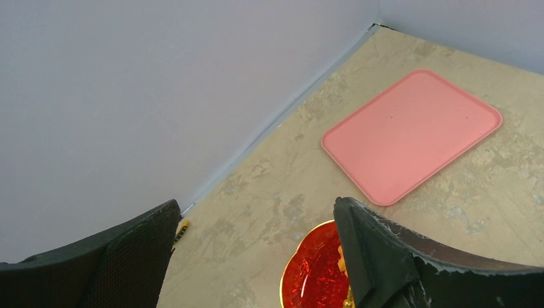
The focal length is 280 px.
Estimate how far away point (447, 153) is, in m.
0.532
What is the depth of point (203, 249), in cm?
60.8
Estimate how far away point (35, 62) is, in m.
0.389
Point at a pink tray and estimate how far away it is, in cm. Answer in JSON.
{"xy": [424, 121], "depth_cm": 58.1}
